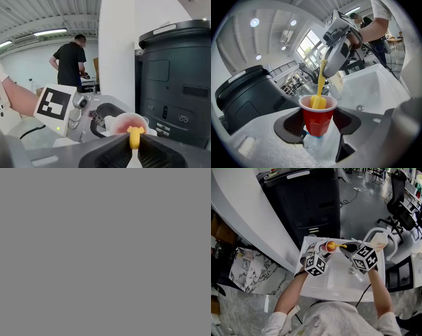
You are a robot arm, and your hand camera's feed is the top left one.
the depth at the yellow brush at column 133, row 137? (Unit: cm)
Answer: 8.1
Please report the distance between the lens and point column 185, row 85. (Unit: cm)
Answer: 28.0
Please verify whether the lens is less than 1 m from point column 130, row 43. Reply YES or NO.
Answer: YES
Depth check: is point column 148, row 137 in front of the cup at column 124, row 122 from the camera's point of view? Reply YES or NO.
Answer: YES
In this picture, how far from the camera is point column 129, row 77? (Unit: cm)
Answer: 56.6
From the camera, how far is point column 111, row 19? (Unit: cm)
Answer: 49.3
